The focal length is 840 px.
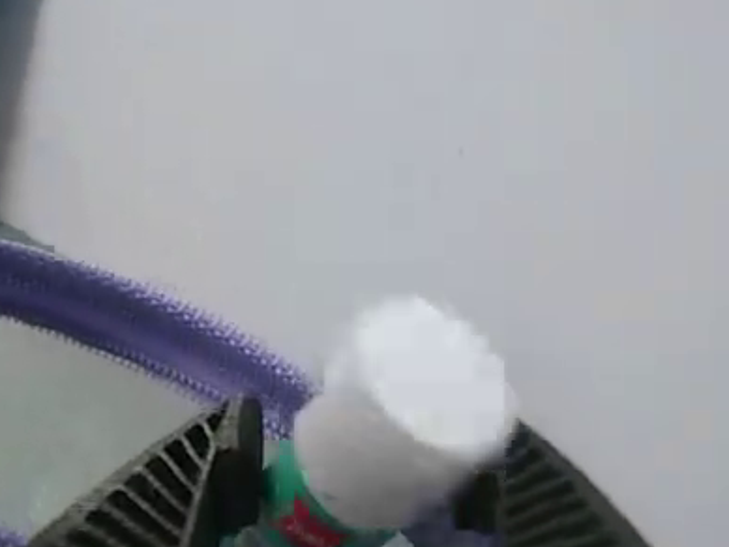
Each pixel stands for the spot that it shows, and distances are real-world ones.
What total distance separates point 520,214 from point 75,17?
0.310 m

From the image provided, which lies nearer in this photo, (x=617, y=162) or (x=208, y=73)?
(x=617, y=162)

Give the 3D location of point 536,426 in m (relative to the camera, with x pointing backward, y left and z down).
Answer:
(-0.473, -0.096, 0.085)

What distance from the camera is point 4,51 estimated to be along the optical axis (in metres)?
0.564

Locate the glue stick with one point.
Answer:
(403,383)

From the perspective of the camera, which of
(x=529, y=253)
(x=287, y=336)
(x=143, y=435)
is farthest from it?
(x=287, y=336)

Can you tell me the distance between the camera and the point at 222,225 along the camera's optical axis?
52.5 cm

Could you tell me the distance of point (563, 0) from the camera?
42.3 centimetres

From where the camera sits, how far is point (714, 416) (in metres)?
0.436

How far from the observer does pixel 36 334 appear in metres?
0.452

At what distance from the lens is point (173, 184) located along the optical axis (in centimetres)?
53.3

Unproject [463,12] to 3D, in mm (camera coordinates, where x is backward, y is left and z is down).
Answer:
(-442, -52, -137)

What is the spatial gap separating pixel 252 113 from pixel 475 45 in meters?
0.140

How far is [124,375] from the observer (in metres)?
0.443

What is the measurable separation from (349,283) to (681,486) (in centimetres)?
21.0

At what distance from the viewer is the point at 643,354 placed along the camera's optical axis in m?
0.443

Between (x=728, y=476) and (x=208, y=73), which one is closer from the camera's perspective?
(x=728, y=476)

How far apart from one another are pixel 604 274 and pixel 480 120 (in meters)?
0.103
